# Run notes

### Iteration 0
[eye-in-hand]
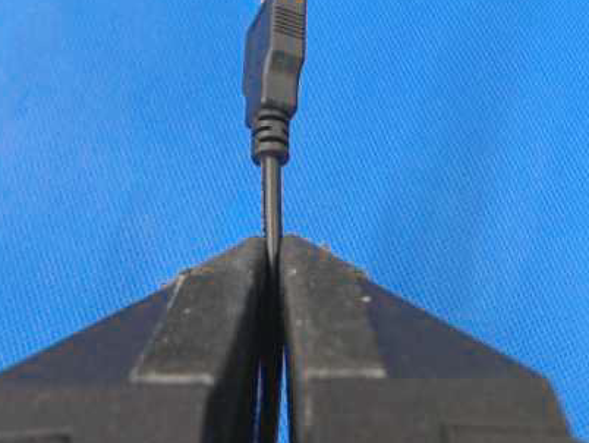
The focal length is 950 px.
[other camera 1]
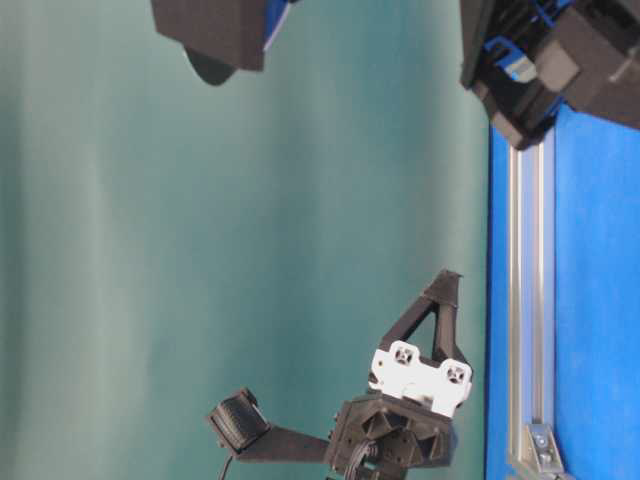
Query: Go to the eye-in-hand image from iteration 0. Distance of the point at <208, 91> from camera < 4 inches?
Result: no
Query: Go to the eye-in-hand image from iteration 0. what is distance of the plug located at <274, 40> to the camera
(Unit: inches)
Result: 7

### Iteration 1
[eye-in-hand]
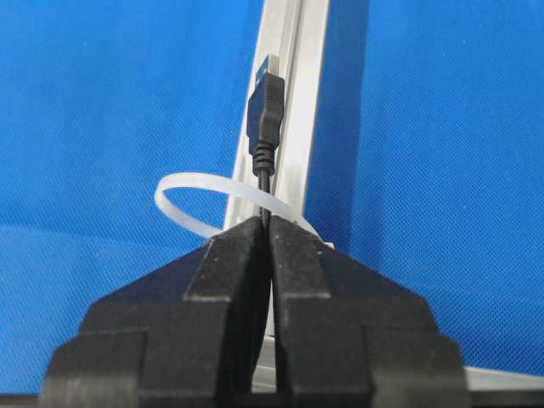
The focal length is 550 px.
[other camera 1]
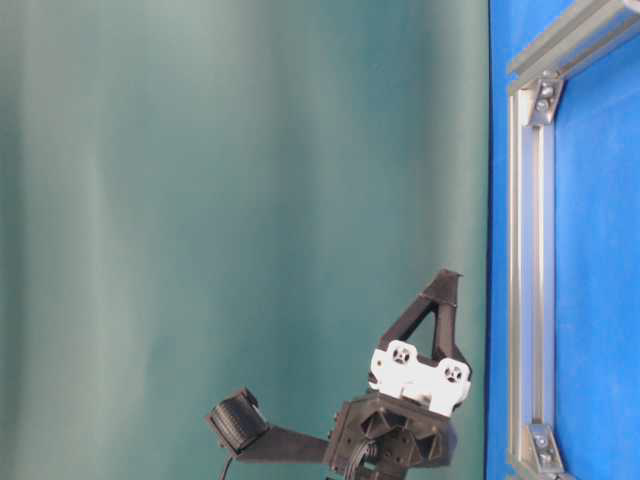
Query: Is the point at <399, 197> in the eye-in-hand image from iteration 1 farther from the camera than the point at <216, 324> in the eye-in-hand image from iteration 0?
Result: yes
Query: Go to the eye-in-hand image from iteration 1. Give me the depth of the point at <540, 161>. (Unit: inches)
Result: 10
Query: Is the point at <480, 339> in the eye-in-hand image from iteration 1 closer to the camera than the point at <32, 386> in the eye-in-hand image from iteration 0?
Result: no
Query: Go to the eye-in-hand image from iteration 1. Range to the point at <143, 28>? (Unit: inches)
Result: 11
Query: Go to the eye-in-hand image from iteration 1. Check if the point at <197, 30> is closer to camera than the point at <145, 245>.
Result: no
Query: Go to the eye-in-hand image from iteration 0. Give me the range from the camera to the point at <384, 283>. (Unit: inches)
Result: 9
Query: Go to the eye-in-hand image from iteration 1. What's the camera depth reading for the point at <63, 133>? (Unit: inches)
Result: 10
